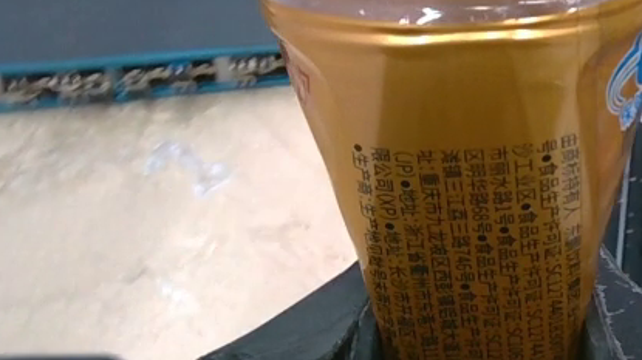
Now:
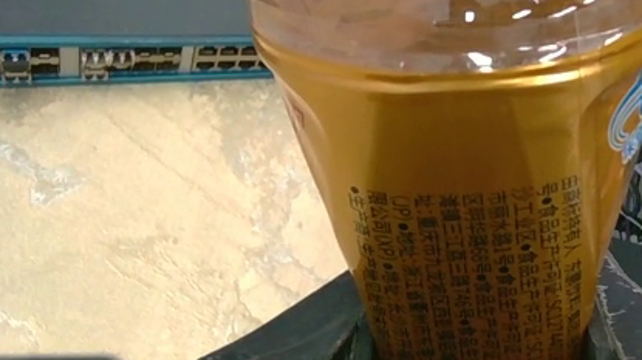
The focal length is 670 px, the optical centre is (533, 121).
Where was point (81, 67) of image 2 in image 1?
[232, 74]
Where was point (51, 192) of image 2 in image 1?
[209, 184]
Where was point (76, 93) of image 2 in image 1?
[232, 97]
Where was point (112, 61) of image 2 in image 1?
[255, 67]
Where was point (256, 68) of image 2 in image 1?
hidden
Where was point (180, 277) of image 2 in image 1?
[309, 259]
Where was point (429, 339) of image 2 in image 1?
on the gripper
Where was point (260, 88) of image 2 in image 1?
hidden
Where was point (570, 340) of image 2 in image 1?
on the gripper
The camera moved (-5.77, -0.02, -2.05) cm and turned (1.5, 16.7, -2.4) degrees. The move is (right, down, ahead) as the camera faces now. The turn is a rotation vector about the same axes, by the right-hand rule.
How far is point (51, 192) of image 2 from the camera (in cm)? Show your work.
Same point in image 1: (209, 184)
Lens distortion: small
With the camera's turn undone = (209, 184) rotated by (-1.5, -16.7, 2.4) degrees = (-86, 196)
Parallax in x = -86 − 51 = -137 px
Pixels from centre = -86 − 533 = -619 px
Depth = (focal length × move right − pixels from centre × move ahead) / parallax = (670 × (-5.77) − (-619) × (-2.05)) / (-137) = (-3865.9 − 1268.95) / (-137) = -5134.85 / (-137) = 37.5 cm
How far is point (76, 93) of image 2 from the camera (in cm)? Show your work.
Same point in image 1: (232, 97)
Lens distortion: small
With the camera's turn undone = (232, 97) rotated by (-1.5, -16.7, 2.4) degrees = (-45, 92)
Parallax in x = -45 − 76 = -121 px
Pixels from centre = -45 − 533 = -578 px
Depth = (focal length × move right − pixels from centre × move ahead) / parallax = (670 × (-5.77) − (-578) × (-2.05)) / (-121) = (-3865.9 − 1184.9) / (-121) = -5050.8 / (-121) = 41.7 cm
